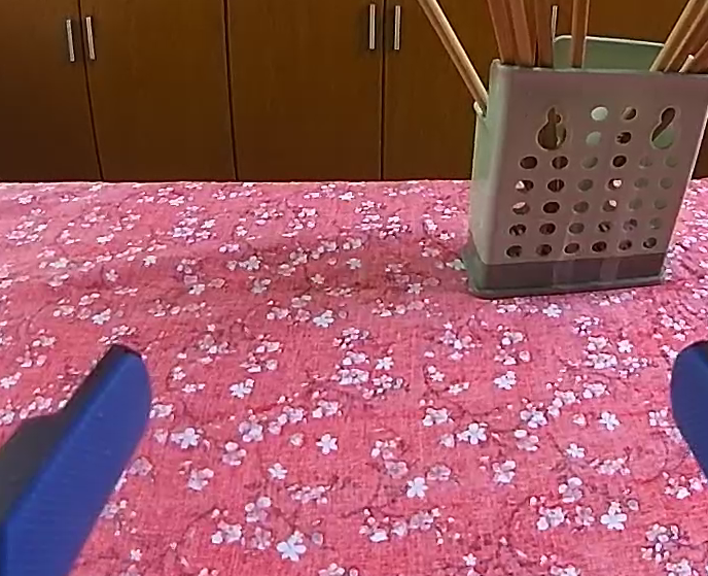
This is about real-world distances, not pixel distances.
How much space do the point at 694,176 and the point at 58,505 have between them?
191.0 cm

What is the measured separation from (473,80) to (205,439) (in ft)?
0.738

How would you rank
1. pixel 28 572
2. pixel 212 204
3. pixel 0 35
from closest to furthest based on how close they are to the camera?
pixel 28 572 → pixel 212 204 → pixel 0 35

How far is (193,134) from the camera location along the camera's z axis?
5.131 ft

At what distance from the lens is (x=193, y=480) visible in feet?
0.866

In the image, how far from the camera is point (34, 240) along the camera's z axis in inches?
16.66

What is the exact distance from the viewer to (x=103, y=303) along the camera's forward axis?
1.204ft

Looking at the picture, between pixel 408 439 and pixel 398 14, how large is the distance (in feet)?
4.306

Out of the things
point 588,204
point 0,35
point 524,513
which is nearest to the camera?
point 524,513

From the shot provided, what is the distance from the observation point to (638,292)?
0.376 metres

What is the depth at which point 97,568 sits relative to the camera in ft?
0.732

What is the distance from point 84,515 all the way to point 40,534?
1.4 centimetres

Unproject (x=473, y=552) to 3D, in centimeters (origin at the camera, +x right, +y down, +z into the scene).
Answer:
(4.5, 10.7, 23.5)

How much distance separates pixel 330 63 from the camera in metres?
1.459

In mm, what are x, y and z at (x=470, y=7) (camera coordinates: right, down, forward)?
(273, -660, 1377)

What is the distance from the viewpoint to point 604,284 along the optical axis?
378 millimetres

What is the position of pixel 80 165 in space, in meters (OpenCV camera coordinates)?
(-0.762, -0.311, 1.614)

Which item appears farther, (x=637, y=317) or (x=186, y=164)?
(x=186, y=164)

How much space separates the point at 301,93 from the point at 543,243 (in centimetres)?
125.3

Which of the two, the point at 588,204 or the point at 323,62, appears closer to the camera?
the point at 588,204

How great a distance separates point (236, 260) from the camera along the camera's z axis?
407mm

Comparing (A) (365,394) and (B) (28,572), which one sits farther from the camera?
(A) (365,394)

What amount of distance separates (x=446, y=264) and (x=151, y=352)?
0.628 ft
